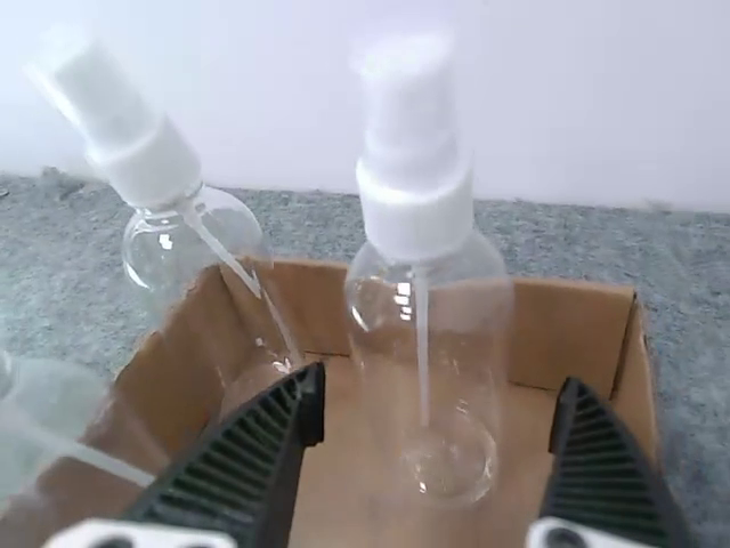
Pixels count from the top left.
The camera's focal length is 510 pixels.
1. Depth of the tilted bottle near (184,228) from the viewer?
5.9 inches
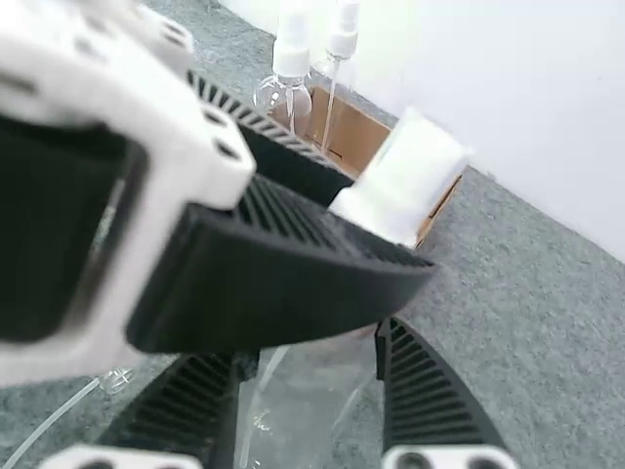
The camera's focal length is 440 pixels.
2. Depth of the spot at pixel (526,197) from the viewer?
19.5 inches
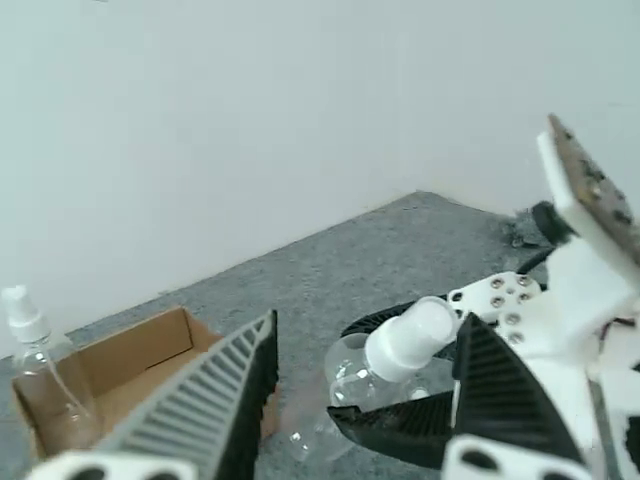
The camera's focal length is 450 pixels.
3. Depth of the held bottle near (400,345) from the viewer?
7.4 inches
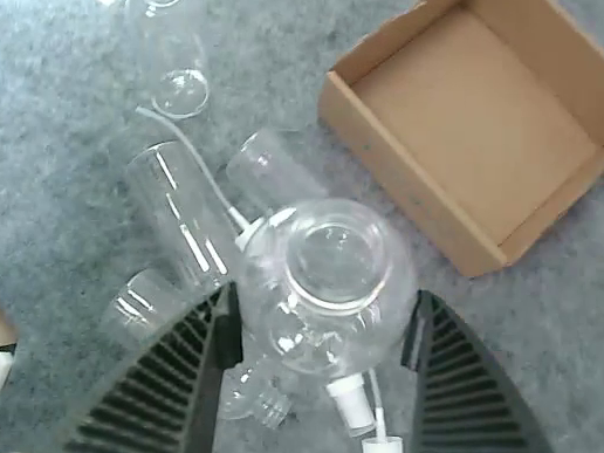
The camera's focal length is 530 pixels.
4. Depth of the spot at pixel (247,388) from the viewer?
12.3 inches
